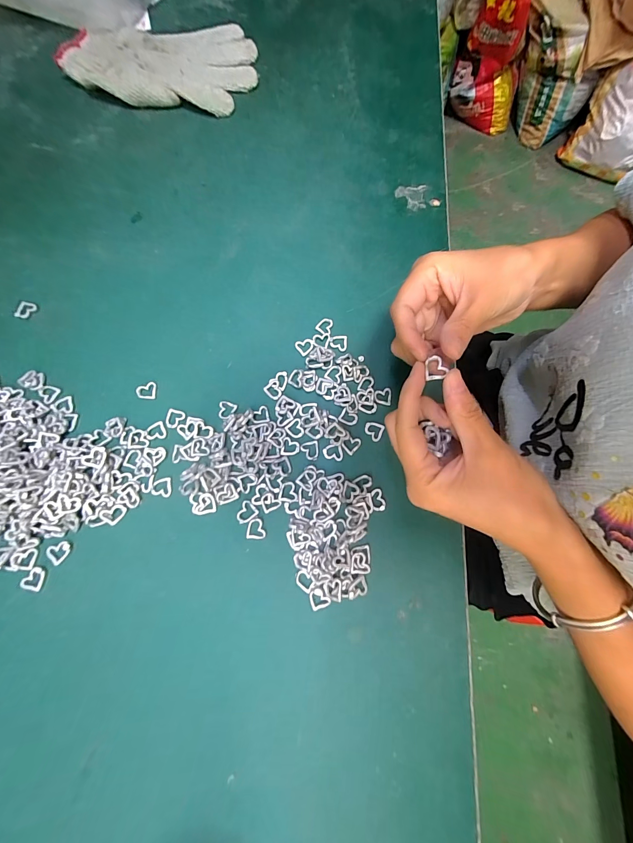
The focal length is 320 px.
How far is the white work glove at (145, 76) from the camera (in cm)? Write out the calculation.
Endpoints: (58, 66), (257, 58)
True size ≈ 22.3 cm
Size in pixels = sqrt((257 - 58)^2 + (66 - 58)^2) = 199 px
Distance = focal length * true size / size in pixels = 320 * 22.3 / 199 = 35.9 cm
